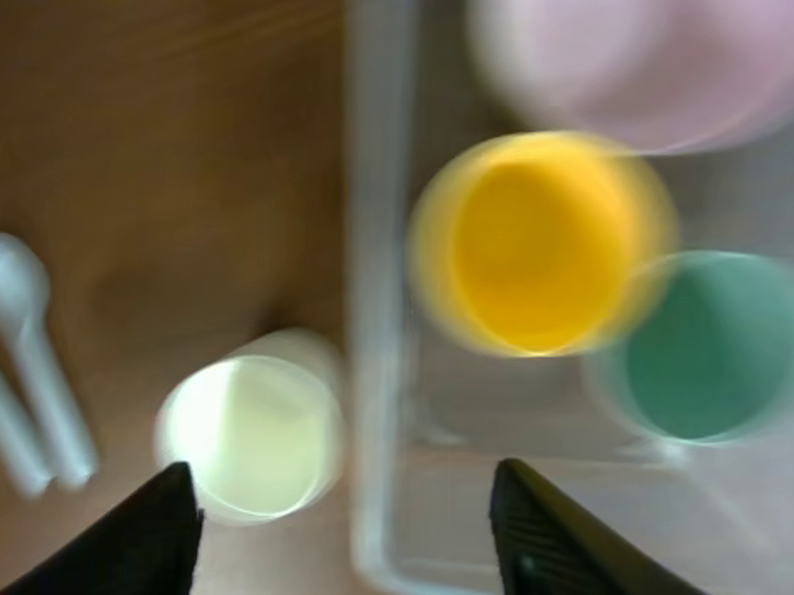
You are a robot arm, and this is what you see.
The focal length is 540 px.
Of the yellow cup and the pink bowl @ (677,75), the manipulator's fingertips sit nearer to the yellow cup.
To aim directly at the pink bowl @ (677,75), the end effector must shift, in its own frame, up.
